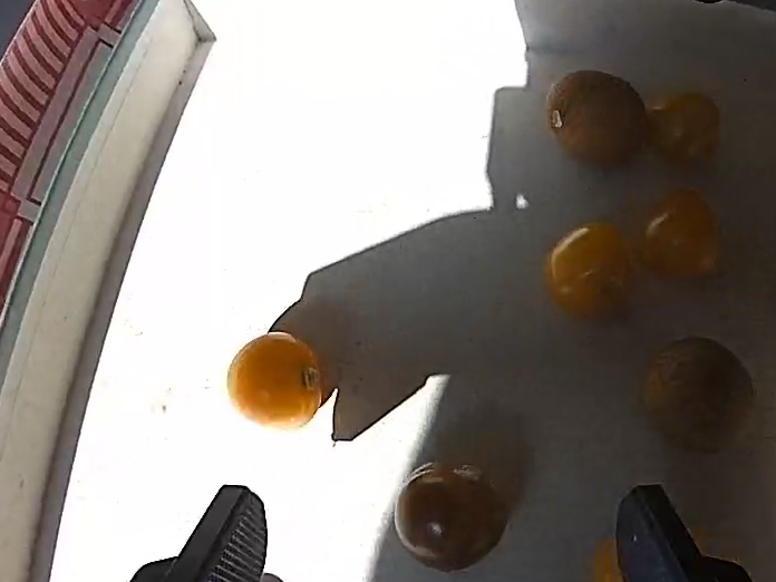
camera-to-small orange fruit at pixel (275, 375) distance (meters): 0.15
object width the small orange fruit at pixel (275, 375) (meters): 0.02
